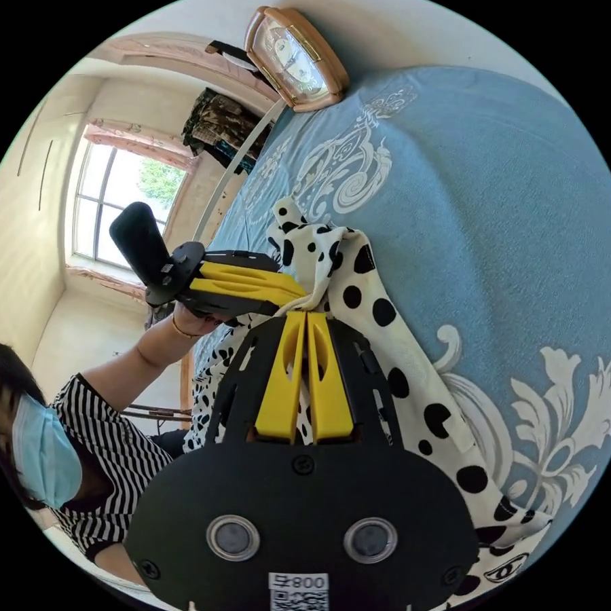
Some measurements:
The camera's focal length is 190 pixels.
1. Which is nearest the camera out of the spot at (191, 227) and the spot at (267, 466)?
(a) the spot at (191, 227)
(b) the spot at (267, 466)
b
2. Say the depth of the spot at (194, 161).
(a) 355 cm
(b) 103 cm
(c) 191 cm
c
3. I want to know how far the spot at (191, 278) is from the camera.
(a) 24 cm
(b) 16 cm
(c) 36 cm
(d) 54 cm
b
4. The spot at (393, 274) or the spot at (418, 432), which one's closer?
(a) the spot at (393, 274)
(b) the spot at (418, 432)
b
